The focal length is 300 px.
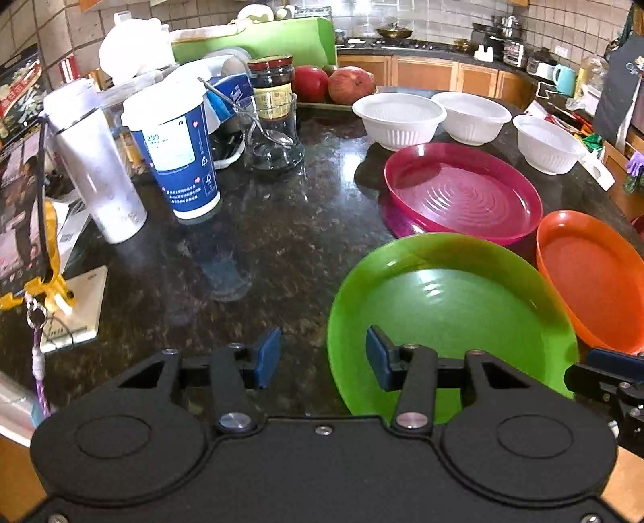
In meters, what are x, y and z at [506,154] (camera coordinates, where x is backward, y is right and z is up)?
(-0.387, 0.284, 0.169)

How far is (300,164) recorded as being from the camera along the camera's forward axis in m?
0.377

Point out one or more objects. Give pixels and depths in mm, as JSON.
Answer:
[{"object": "green plate", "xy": [450, 317], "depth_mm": 202}, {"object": "dark countertop", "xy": [241, 250], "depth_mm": 276}]

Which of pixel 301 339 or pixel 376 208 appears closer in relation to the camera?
pixel 301 339

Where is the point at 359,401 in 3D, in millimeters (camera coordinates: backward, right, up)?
(-154, 19, -77)

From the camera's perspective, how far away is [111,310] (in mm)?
233

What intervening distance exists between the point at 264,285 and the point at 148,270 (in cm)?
13.0

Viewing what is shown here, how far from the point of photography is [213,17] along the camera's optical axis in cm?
118.7

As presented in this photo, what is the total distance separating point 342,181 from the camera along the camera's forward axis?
1.129ft

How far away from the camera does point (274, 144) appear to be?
363 millimetres

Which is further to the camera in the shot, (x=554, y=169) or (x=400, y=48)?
(x=400, y=48)

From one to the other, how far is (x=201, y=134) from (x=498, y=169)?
1.165 ft

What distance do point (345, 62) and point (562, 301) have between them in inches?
100.20

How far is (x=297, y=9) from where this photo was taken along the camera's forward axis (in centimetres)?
207.2

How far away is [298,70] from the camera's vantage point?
0.472 m

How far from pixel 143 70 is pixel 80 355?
0.429 meters

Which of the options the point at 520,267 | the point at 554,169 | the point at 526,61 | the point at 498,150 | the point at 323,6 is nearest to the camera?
the point at 520,267

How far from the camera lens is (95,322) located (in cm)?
21.7
